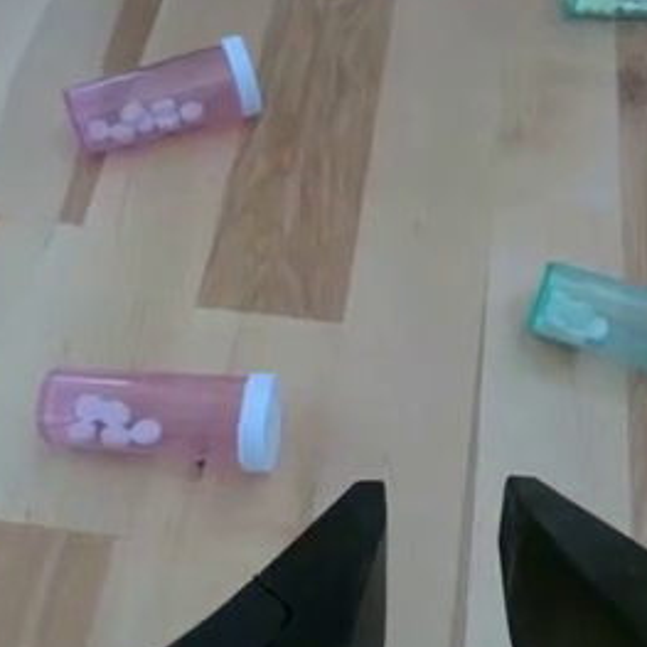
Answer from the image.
If this picture were projected onto a translucent screen, which side would the pink bottle @ 193,92 be on for someone watching from behind it: right or left?
1) left
2) right
=> 2) right
Turn the image upside down: which of the white cap @ 264,399 or the pink bottle @ 193,92 would now appear lower?
1) the white cap
2) the pink bottle
=> 2) the pink bottle
Suppose someone pokes the pink bottle @ 193,92 so it slides right in the picture; does it go toward the centre or away from the centre of the frame?
1) away from the centre
2) toward the centre
=> 2) toward the centre
Trimming the image upward from its lower edge, which of the pink bottle @ 193,92 or the white cap @ 264,399 is the first to be trimmed off?
1) the pink bottle
2) the white cap
=> 2) the white cap
